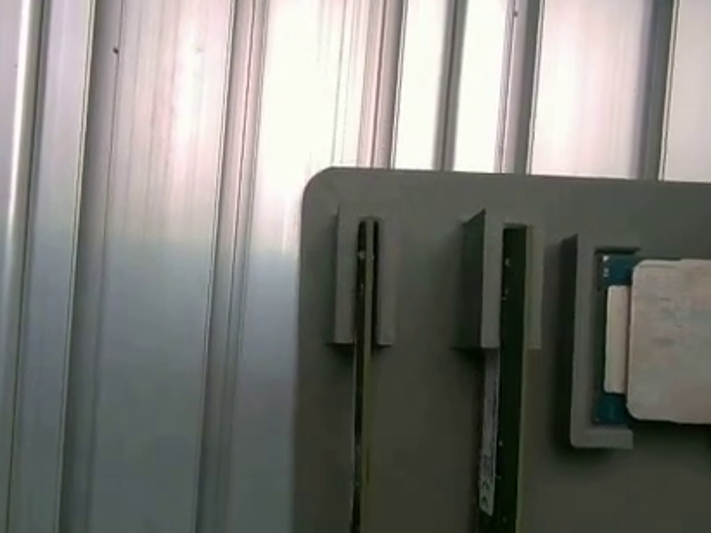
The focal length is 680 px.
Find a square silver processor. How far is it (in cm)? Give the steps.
Pixel: (704, 336)
Opposite edges: (703, 262), (703, 423)
Span in pixels = 423 - 262 = 161 px
Real span ≈ 4.3 cm
Depth = focal length × real span / span in pixels = 680 × 4.3 / 161 = 18.2 cm
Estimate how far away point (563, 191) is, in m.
0.192
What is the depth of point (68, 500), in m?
0.196
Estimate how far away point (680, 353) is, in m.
0.180
